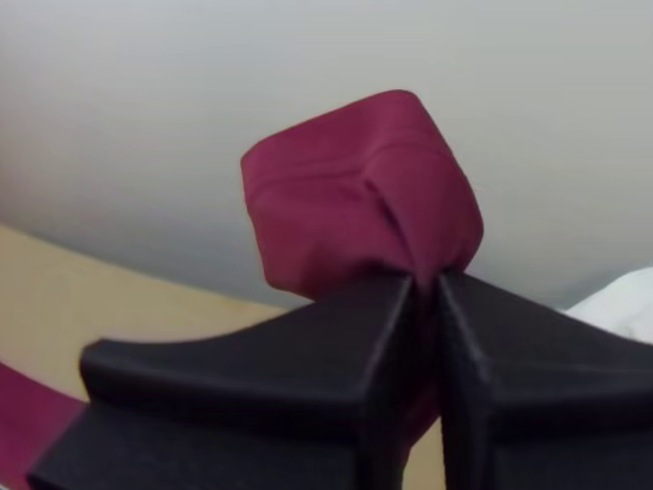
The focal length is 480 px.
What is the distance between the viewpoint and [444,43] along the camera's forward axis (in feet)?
1.757

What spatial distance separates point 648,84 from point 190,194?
697 millimetres

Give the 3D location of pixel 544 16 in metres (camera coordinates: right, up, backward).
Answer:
(0.255, 0.270, -0.479)

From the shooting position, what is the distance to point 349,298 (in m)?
0.083

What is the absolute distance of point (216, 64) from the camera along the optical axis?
25.46 inches

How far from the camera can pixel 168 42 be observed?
2.153ft

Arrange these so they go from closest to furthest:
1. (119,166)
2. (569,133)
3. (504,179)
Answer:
1. (569,133)
2. (504,179)
3. (119,166)

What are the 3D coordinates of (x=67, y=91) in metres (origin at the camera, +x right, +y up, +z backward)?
(-0.497, 0.251, -0.768)

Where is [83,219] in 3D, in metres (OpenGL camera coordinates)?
(-0.501, 0.028, -0.890)

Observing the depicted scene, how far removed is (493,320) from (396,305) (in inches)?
0.70

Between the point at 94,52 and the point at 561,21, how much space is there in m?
0.733

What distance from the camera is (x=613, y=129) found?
1.688 feet

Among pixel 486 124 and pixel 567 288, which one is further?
pixel 567 288

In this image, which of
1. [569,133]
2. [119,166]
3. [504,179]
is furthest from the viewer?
[119,166]

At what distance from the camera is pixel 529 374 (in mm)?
43

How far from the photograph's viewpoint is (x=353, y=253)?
0.349ft

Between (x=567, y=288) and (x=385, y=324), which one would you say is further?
(x=567, y=288)

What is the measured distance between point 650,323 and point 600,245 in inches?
11.06

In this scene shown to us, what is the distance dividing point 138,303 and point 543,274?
0.574 metres

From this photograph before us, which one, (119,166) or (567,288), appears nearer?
(567,288)

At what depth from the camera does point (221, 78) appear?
0.655 metres

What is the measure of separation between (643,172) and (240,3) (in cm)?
59.8

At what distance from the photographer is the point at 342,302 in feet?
0.262
